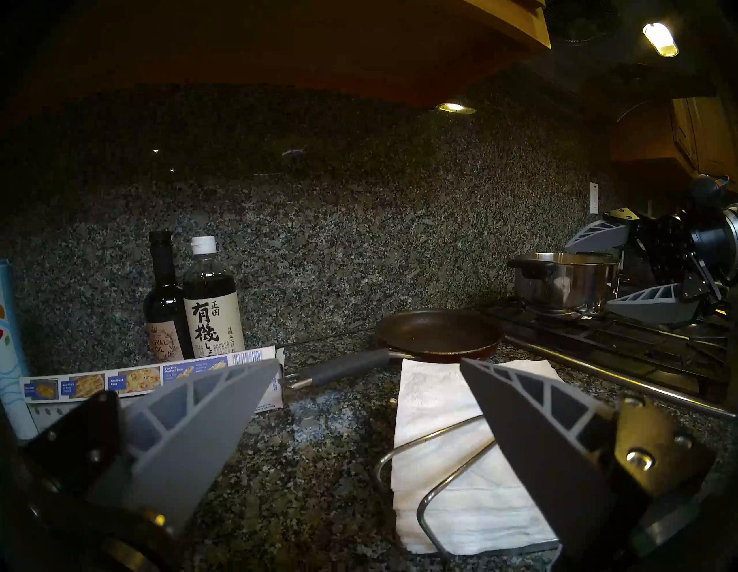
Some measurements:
Query: Can you tell how far point (x=431, y=80) is from the camera?
Result: 0.458 m or so.
Query: What's the depth to point (x=394, y=202)?
Result: Its depth is about 0.559 m.
Query: camera to point (x=381, y=65) distance pls
Result: It's about 0.404 m away.
